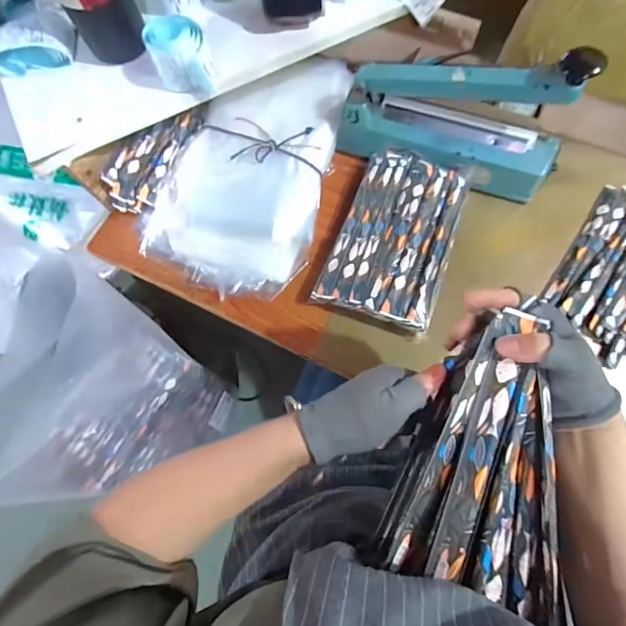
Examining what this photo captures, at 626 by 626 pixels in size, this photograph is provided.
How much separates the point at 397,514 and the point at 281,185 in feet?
1.429

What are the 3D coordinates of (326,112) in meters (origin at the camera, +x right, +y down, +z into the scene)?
(0.021, -0.304, 0.554)

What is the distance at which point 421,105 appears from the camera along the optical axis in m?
0.496

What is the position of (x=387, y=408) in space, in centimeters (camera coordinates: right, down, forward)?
(5.9, 7.5, 29.0)

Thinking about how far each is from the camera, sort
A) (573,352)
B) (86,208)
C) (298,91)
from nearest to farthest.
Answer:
(573,352) < (298,91) < (86,208)

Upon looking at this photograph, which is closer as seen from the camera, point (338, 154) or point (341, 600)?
point (341, 600)

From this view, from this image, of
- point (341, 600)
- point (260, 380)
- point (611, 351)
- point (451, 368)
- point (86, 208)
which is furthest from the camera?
point (260, 380)

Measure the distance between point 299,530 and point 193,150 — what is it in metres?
0.512

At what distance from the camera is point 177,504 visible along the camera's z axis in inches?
13.01

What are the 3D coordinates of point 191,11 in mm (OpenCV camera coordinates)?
(-172, -427, 518)

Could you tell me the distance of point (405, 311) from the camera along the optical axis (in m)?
0.475

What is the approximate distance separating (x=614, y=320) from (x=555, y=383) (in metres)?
0.288

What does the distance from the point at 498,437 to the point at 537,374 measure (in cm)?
5.7

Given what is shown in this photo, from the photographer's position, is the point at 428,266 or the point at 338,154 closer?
the point at 428,266

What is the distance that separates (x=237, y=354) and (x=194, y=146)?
62.7cm

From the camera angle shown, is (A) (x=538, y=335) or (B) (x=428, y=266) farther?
(B) (x=428, y=266)

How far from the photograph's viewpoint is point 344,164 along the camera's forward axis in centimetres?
58.7

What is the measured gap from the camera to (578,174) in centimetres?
62.3

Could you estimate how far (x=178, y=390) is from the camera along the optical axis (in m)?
0.646

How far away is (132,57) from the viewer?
1.684 feet

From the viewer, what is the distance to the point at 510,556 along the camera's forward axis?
0.895ft

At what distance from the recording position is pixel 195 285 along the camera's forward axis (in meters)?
0.546

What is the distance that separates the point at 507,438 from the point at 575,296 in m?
0.322
